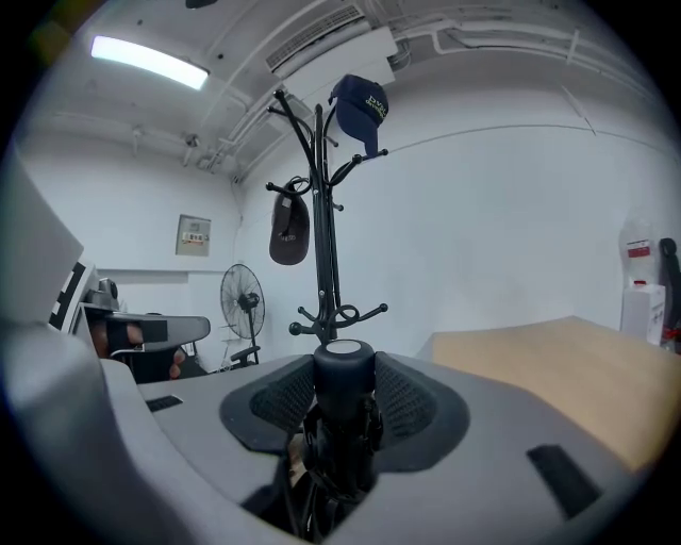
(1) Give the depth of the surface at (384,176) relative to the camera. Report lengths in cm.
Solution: It's roughly 119.9 cm from the lens.
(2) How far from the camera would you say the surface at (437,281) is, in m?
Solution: 0.989 m, roughly.
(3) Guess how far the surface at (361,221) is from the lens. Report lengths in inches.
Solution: 51.3 in, roughly.
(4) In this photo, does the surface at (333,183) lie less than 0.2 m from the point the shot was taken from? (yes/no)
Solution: No
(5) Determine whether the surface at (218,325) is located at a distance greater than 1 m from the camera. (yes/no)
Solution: Yes
